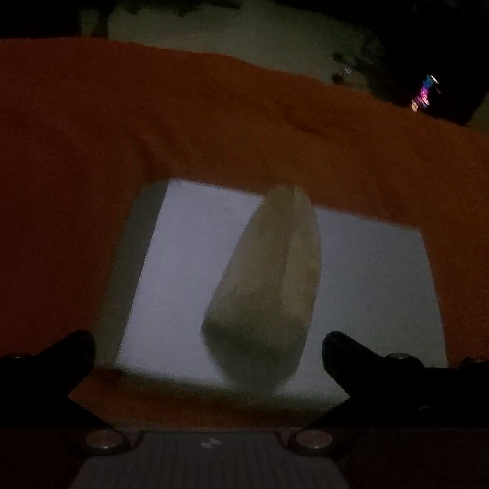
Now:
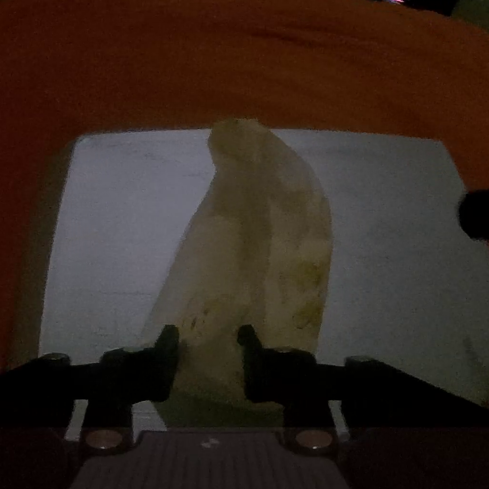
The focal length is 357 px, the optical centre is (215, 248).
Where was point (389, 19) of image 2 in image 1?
[405, 123]
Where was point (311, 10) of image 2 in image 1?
[344, 111]
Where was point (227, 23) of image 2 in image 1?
[278, 112]
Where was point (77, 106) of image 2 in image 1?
[164, 153]
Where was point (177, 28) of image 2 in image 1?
[241, 109]
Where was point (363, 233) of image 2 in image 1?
[344, 277]
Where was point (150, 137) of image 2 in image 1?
[217, 190]
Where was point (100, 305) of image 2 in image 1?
[173, 285]
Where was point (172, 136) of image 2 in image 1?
[232, 192]
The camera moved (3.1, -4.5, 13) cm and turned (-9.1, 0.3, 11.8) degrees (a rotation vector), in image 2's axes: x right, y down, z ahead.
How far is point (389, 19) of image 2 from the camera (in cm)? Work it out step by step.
In image 1: (405, 123)
Lens distortion: too large to triangulate
Depth by eye ≈ 44.4 cm
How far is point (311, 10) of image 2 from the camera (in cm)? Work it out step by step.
In image 1: (344, 111)
Lens distortion: too large to triangulate
Depth by eye ≈ 42.4 cm
